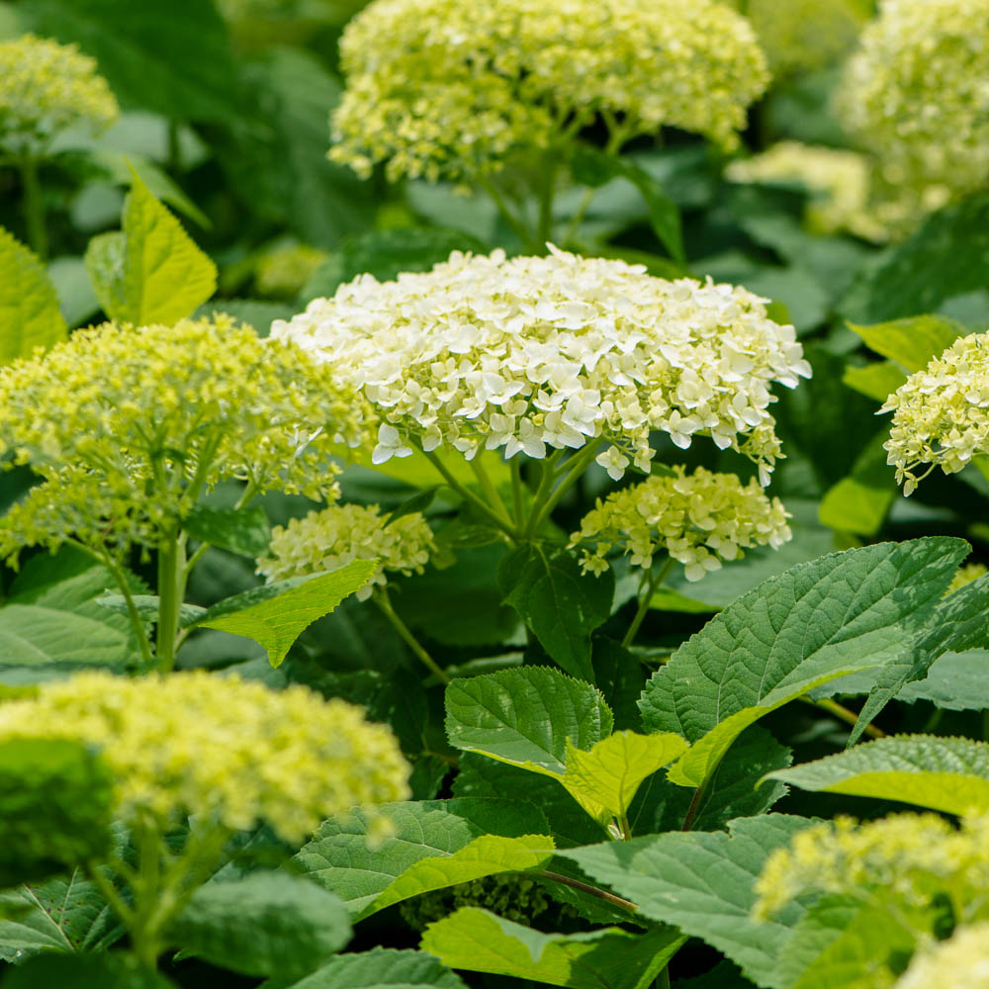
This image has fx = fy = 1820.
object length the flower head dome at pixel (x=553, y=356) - 15.3cm
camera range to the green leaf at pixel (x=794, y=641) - 50.8cm
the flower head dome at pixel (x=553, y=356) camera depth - 50.8cm
